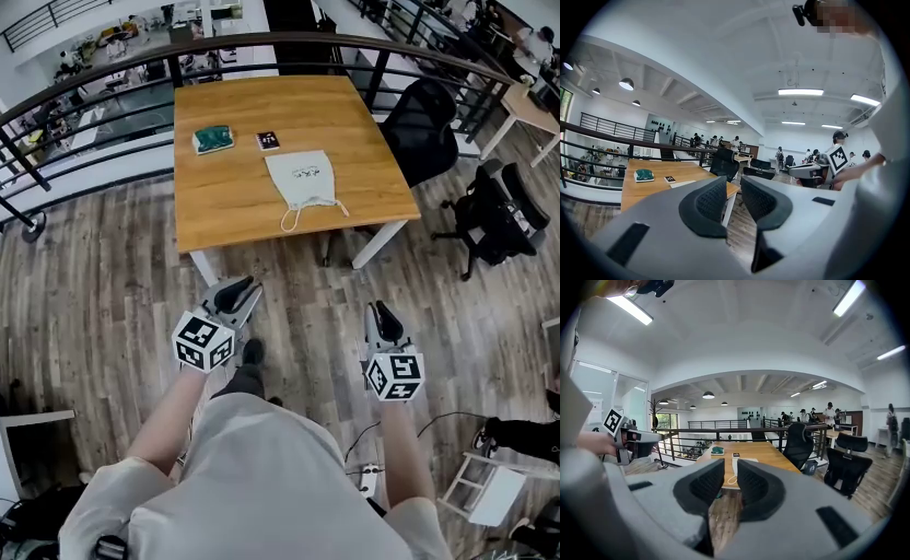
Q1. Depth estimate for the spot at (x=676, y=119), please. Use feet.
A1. 18.6 feet

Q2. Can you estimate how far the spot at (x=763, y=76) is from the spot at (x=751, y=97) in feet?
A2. 3.7 feet

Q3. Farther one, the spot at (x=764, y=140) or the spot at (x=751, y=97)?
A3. the spot at (x=764, y=140)

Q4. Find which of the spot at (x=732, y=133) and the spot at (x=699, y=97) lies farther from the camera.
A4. the spot at (x=732, y=133)

